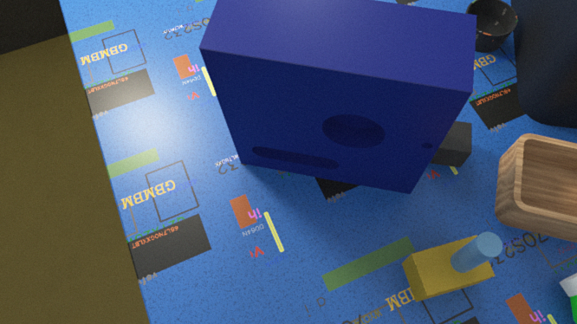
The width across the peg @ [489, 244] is 0.7 inches.
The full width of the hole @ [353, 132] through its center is 2.0 inches.
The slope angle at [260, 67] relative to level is 90 deg.
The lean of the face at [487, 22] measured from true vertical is 90 deg.
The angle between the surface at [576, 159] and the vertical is 0 deg.
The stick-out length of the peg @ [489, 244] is 2.4 inches.
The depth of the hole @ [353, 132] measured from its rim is 0.8 inches.
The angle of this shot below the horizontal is 64 deg.
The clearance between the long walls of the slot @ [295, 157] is 0.9 inches.
